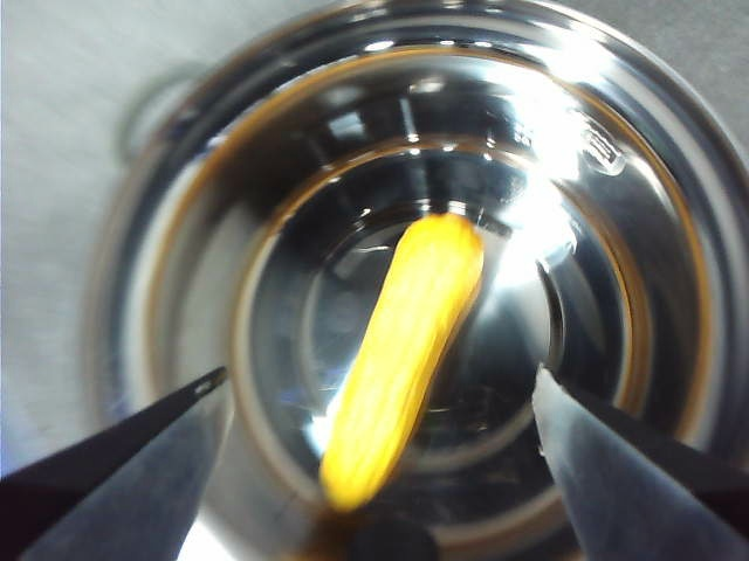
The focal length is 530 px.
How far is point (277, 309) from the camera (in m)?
0.291
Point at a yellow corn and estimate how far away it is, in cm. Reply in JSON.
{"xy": [404, 351], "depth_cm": 21.7}
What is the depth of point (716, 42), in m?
0.332
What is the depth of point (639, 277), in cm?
22.6
